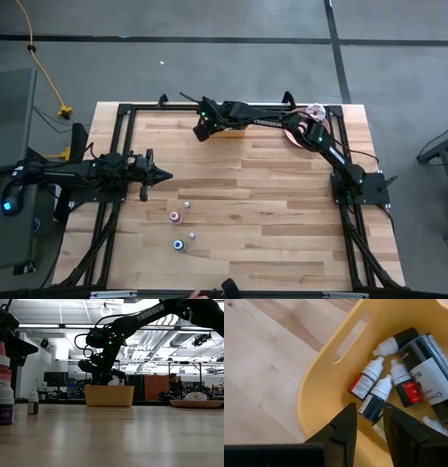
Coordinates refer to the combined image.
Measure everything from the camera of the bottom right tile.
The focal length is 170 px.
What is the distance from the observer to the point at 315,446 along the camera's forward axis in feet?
0.117

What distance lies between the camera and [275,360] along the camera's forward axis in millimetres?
201

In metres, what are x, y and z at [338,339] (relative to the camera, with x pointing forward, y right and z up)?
(0.106, 0.002, 0.028)

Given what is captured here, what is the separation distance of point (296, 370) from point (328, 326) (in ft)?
0.212

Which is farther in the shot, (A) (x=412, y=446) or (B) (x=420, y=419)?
(B) (x=420, y=419)

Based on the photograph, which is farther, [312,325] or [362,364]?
[312,325]

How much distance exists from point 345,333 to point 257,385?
0.137 meters

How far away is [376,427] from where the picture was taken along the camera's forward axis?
148 mm

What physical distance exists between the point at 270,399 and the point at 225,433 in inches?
2.38

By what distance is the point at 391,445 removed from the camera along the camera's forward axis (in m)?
0.083

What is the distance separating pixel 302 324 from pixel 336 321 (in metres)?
0.042

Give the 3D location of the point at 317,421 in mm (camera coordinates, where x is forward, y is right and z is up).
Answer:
(113, -12, -26)

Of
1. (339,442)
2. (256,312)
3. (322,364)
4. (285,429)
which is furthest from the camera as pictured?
(256,312)

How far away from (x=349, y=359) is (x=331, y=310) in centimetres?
9.4

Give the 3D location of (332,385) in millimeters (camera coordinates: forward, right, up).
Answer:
(138, -2, -2)

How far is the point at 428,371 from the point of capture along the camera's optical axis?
13.1cm

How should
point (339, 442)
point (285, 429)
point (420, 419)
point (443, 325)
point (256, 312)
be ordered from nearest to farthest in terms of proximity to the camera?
point (339, 442)
point (443, 325)
point (420, 419)
point (285, 429)
point (256, 312)

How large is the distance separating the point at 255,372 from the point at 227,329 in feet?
0.237

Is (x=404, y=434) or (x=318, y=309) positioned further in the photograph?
(x=318, y=309)

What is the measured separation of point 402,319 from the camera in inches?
5.71

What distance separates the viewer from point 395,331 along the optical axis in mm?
159

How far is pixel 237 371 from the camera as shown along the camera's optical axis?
0.207 m

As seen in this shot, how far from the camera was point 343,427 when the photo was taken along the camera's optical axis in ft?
0.231
